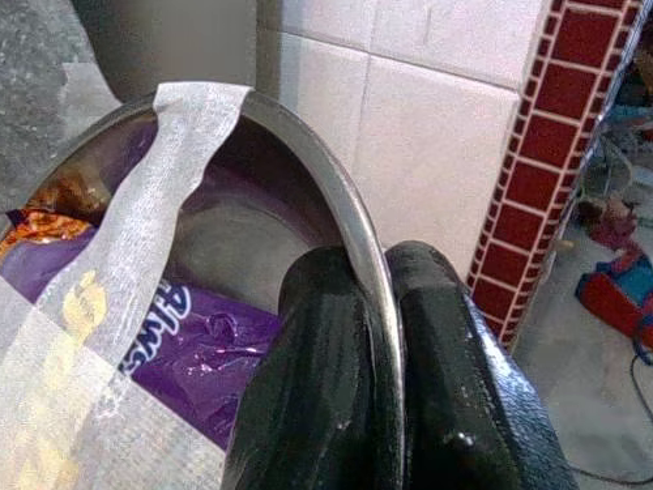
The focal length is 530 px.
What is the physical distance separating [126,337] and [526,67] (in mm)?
465

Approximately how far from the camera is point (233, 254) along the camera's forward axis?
0.470ft

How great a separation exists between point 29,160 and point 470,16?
0.39 metres

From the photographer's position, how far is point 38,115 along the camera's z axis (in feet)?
1.00

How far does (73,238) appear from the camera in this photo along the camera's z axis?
0.14 metres

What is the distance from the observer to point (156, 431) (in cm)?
9.9

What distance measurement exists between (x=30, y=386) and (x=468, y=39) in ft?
1.59

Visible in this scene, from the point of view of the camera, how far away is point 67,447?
0.10m

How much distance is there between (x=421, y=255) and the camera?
0.09 metres

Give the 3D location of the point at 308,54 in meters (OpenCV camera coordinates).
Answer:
(-0.020, -0.219, 0.609)

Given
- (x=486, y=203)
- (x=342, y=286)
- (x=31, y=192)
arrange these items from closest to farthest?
(x=342, y=286) → (x=31, y=192) → (x=486, y=203)

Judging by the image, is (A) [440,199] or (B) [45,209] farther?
(A) [440,199]

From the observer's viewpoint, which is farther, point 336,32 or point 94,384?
point 336,32

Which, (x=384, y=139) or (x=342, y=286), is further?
(x=384, y=139)

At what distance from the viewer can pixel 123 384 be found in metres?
0.10

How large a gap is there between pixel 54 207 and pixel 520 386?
0.482 ft

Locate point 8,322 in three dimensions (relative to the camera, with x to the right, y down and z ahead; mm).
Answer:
(-78, 19, 132)

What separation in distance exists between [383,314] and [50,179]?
0.414 ft

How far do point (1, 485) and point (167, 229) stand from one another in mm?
63

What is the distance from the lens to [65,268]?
0.13 meters

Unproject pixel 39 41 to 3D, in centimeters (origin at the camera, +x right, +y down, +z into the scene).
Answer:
(-15.9, -11.3, 29.6)

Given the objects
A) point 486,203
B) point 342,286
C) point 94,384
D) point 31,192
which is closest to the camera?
point 342,286

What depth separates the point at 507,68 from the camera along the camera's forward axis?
49.0 centimetres
